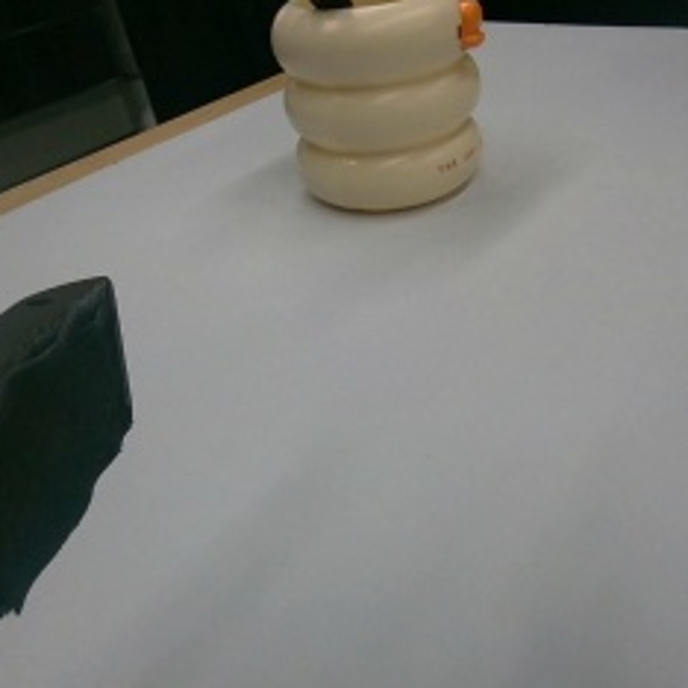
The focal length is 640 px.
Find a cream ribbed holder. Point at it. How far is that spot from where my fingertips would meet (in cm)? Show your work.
Where the fingertips would meet: pixel (424, 346), depth ≈ 11.2 cm
Cream ribbed holder: pixel (383, 89), depth ≈ 30.1 cm
Ahead = object depth - fingertip depth = 30.1 - 11.2 = 18.9 cm
Right of the fingertips ≈ -0.2 cm
Down from the fingertips ≈ -11.8 cm
Distance = sqrt(ahead^2 + right^2 + down^2) = sqrt(18.9^2 + (-0.2)^2 + (-11.8)^2) = 22.3 cm
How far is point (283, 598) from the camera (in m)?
0.170
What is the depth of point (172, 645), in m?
0.163
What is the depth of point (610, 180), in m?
0.345
